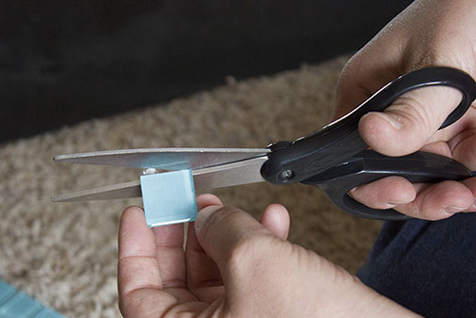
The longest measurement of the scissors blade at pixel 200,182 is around 10.2 centimetres.
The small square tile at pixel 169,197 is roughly 2.5 centimetres across.
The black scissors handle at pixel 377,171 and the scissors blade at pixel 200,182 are 8.3 centimetres apart.
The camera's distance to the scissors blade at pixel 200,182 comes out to 46.6 centimetres.
